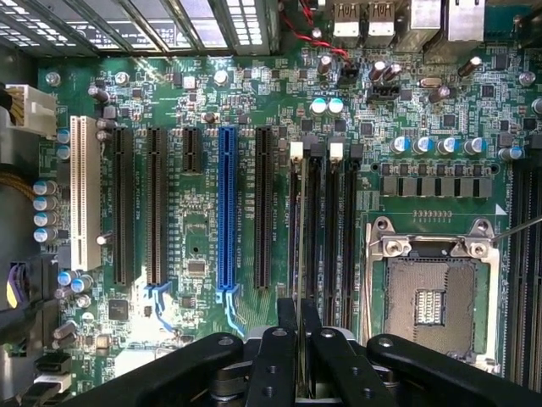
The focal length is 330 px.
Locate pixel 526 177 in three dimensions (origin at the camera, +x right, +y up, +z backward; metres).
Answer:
(0.142, 0.016, -0.183)

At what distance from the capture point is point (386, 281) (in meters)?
0.19

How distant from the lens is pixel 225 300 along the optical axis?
19.6cm

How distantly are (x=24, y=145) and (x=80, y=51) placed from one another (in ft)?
0.21

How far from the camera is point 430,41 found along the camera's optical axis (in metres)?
0.17

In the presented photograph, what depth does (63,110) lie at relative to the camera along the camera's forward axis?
196 millimetres

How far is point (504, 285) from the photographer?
187 mm

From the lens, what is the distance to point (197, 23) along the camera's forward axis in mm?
159

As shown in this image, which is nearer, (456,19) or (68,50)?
(456,19)

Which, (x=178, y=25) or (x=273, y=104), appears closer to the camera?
(x=178, y=25)

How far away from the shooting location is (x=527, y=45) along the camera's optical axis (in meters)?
0.18

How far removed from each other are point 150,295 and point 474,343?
185 millimetres

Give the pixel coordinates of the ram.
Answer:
(301, 280)

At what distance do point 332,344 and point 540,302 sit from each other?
15.6cm

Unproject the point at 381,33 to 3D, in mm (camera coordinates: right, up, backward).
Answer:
(57, 90, -170)

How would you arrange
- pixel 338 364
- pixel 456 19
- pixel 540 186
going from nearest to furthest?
pixel 338 364 → pixel 456 19 → pixel 540 186

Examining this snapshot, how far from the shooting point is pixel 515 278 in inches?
7.35

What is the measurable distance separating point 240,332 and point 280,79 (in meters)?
0.14
